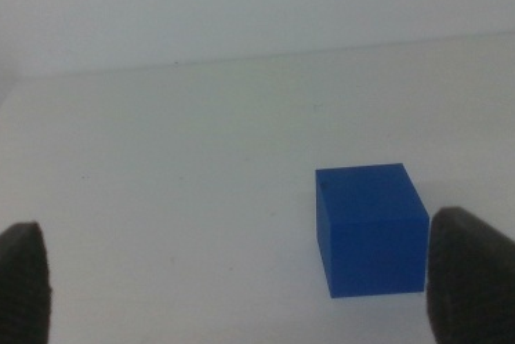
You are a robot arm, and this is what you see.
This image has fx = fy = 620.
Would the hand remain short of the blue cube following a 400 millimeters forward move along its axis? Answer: Nope.
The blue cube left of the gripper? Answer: Nope.
